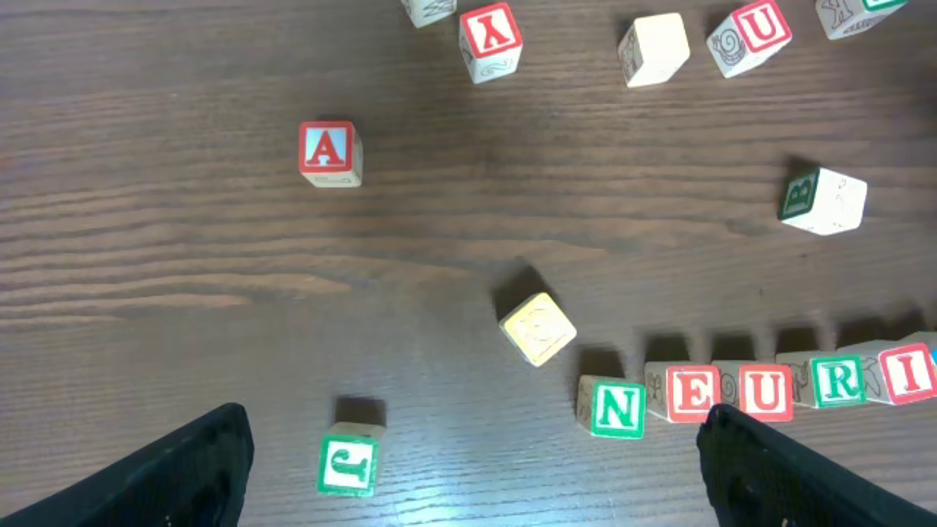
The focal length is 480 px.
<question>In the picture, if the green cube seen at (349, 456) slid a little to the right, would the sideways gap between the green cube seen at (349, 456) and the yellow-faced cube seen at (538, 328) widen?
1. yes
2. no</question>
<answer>2. no</answer>
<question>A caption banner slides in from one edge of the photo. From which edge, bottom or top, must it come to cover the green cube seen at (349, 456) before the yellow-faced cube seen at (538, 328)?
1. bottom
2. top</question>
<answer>1. bottom</answer>
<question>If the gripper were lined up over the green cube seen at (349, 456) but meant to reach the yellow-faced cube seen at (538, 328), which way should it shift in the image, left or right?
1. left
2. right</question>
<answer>2. right</answer>
